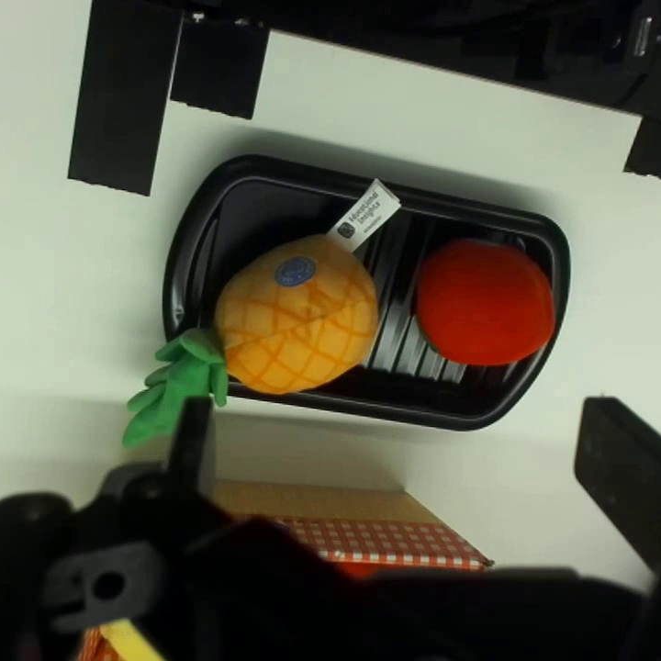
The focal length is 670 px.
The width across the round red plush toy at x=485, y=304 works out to 7.9 centimetres.
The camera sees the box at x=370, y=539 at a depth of 43.0 centimetres.
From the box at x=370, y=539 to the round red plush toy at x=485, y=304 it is 16.6 centimetres.
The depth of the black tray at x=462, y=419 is 46.3 centimetres.
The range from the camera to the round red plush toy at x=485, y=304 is 38.5 centimetres.
